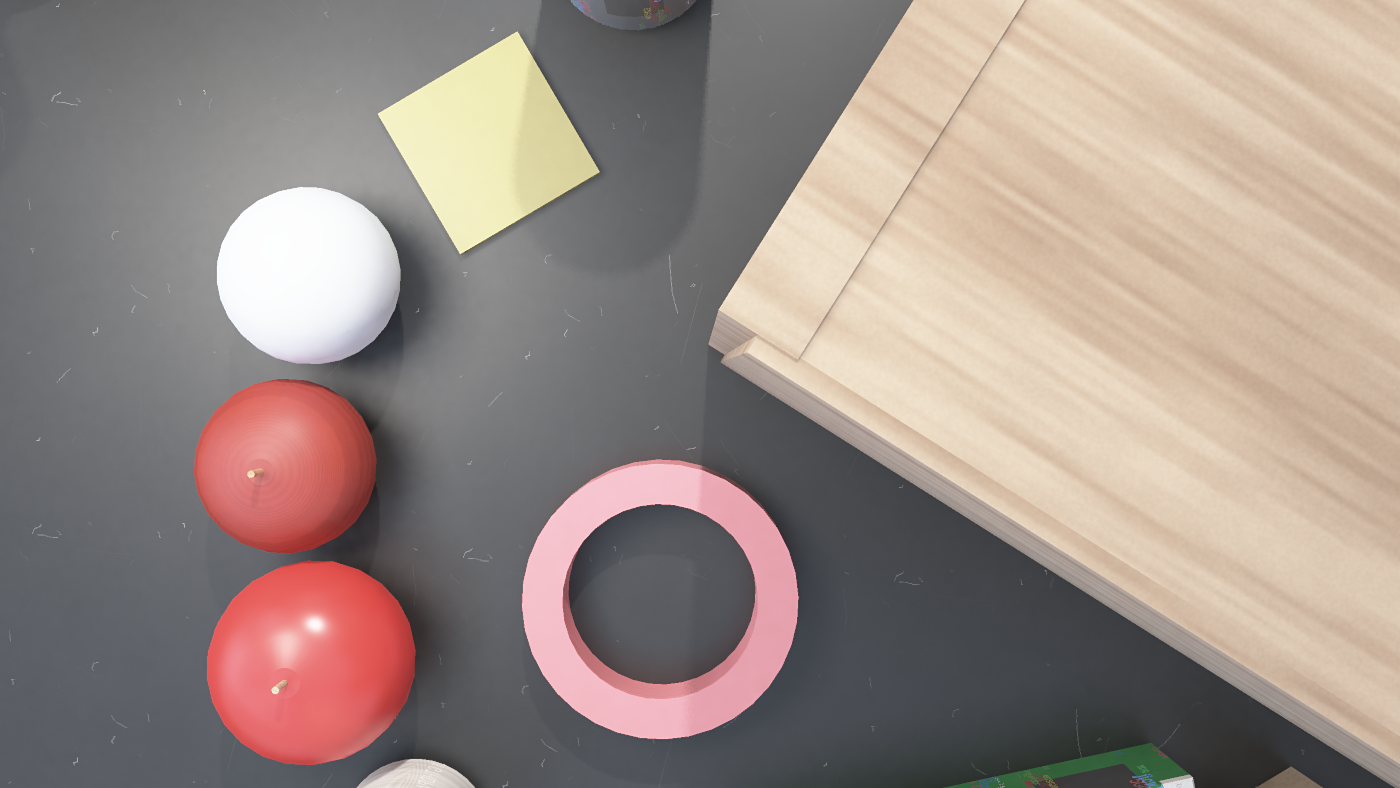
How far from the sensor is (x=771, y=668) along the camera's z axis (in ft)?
1.677

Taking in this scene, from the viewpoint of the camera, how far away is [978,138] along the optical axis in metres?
0.223

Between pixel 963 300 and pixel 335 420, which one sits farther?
pixel 335 420

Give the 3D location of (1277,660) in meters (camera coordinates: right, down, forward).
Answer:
(0.098, 0.045, 0.224)

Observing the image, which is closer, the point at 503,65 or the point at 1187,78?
the point at 1187,78

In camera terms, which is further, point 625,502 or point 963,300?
point 625,502

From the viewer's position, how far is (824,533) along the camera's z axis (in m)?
0.534

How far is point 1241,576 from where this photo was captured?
224 mm

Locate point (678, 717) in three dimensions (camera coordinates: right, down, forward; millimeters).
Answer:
(-8, 126, 511)

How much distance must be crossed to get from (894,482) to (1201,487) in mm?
311

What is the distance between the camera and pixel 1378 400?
223 millimetres

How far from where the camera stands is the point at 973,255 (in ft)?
0.732

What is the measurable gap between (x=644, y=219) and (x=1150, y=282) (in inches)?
12.92

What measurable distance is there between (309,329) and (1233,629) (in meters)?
0.347

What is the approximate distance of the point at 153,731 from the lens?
1.758 ft

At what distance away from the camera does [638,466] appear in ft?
1.672

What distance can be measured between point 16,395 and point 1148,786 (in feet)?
1.539

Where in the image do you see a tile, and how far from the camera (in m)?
[489, 143], 0.528 m
